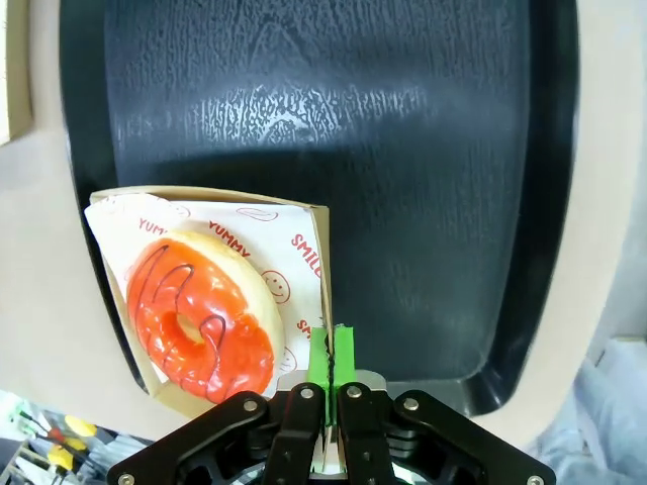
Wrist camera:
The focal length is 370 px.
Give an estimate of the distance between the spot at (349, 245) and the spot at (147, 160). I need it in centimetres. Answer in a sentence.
I'd say 13.4 cm.
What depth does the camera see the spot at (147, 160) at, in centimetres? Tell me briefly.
Close to 20.1 cm.
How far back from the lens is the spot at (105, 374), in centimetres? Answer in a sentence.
Its depth is about 29.7 cm.
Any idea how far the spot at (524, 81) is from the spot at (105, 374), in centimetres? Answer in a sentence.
I get 40.8 cm.
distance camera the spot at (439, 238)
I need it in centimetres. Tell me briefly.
Maybe 20.8 cm.
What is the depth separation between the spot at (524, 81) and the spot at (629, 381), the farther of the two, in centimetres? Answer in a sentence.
It's 93.2 cm farther away.
